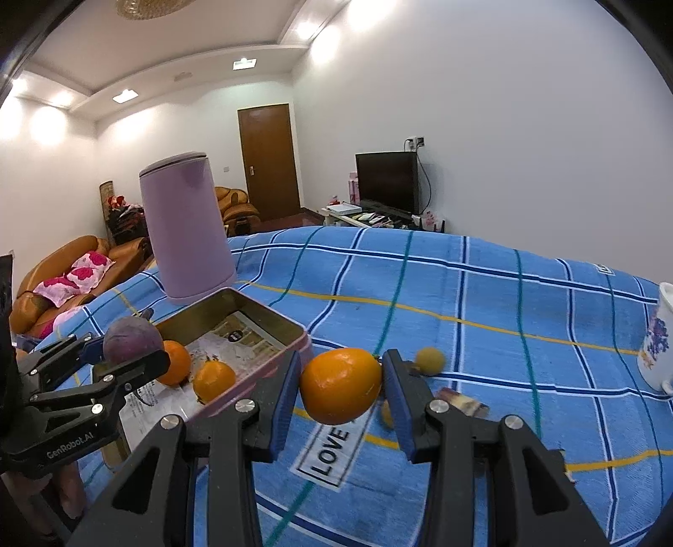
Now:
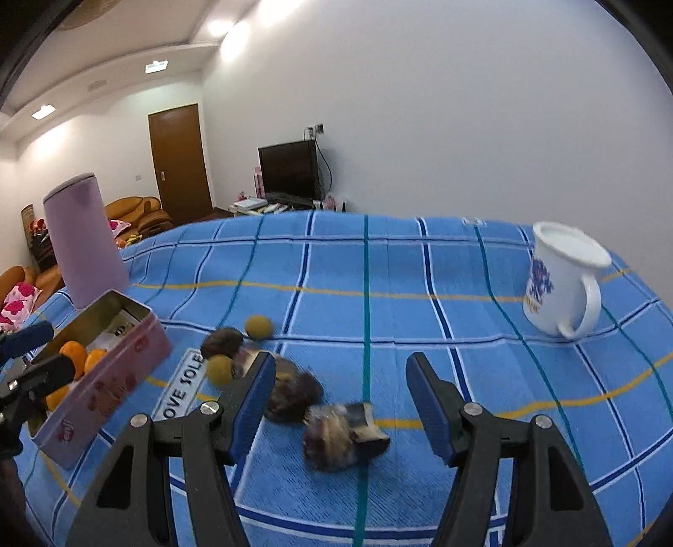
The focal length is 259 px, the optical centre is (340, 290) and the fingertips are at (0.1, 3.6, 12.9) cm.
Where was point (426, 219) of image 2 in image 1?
[567, 261]
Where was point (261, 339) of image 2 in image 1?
[433, 375]
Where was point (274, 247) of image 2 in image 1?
[426, 269]
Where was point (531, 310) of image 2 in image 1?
[645, 365]
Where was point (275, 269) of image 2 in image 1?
[429, 294]
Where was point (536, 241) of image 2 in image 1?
[661, 302]
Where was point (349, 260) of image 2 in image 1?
[504, 295]
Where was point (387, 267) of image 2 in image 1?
[535, 307]
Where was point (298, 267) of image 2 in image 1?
[454, 296]
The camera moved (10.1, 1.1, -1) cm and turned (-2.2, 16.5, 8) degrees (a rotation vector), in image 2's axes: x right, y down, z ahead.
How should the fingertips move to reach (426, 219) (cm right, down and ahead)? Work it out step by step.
In image 1: (567, 261)
Lens distortion: too large to triangulate
Estimated depth: about 33.1 cm
Right of the camera: about 11.9 cm
Down from the camera: about -9.7 cm
From the fingertips = (right, down, depth) - fingertips = (11.9, -9.7, 33.1) - (0.1, 3.6, 12.9) = (11.8, -13.3, 20.2) cm
Is that point where the fingertips would close? no
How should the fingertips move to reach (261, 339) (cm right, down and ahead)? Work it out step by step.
In image 1: (433, 375)
Lens distortion: too large to triangulate
Estimated depth: about 23.2 cm
Right of the camera: about -7.3 cm
Down from the camera: about 4.6 cm
From the fingertips = (right, down, depth) - fingertips = (-7.3, 4.6, 23.2) - (0.1, 3.6, 12.9) = (-7.4, 1.0, 10.3) cm
Is that point where the fingertips would close? no
